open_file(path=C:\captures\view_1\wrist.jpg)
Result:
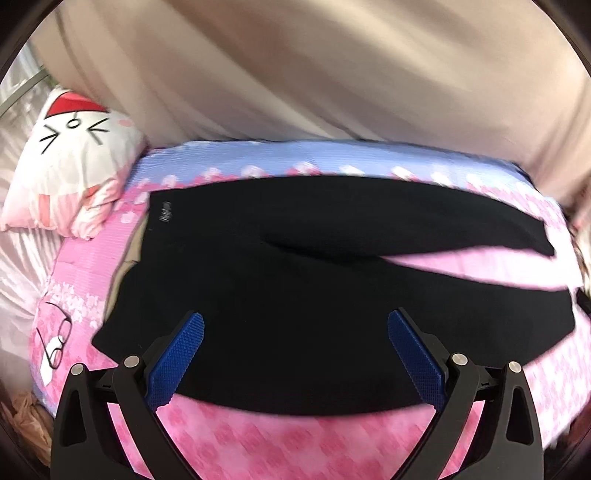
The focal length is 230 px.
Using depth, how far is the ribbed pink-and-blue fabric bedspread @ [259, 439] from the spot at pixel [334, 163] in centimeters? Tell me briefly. Best guess: 47.0 cm.
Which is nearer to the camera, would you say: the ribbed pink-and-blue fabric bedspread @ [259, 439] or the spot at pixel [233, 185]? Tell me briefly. Closer: the ribbed pink-and-blue fabric bedspread @ [259, 439]
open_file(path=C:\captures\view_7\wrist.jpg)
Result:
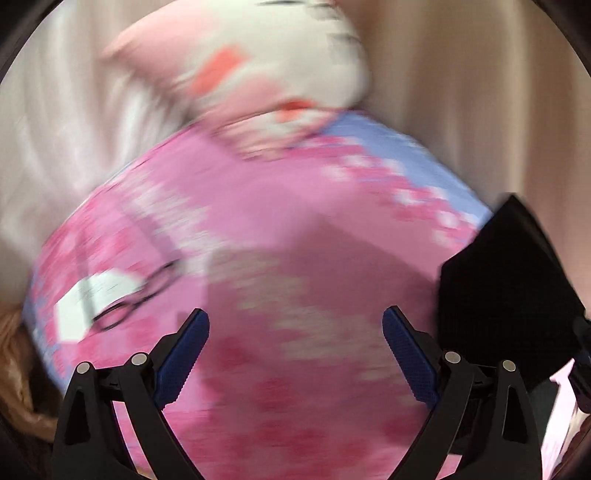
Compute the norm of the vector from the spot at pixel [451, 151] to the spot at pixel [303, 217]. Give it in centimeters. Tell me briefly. Straight line: 36.8 cm.
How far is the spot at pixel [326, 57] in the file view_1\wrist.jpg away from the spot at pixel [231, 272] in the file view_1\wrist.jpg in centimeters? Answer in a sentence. It's about 33.3 cm.
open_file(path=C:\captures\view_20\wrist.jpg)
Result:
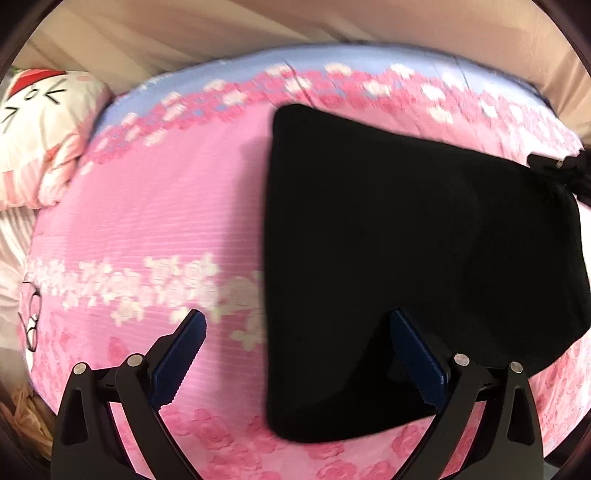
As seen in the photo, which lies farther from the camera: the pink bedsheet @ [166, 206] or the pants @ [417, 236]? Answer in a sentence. My answer is the pink bedsheet.
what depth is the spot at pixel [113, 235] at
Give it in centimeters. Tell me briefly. Somewhere near 20.7 cm.
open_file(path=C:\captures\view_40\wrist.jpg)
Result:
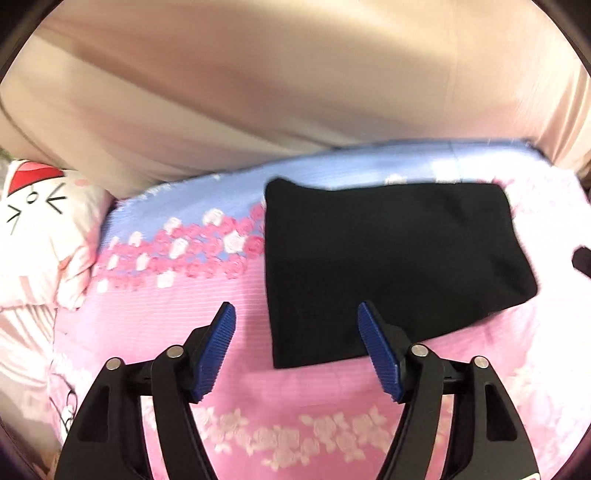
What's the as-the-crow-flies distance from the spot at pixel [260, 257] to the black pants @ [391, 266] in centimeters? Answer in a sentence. I get 15.4 cm.
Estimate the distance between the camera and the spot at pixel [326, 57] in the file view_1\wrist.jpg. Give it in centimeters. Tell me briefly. Around 23.6 cm.
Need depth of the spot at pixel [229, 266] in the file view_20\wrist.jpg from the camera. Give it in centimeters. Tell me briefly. About 17.8 cm from the camera.
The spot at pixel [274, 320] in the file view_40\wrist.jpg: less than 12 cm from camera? no
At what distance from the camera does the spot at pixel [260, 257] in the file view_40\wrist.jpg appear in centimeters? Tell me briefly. Maybe 28.1 cm.
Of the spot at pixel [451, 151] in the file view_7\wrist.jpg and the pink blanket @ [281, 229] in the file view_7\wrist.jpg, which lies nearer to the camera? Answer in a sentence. Pretty sure it's the pink blanket @ [281, 229] in the file view_7\wrist.jpg.
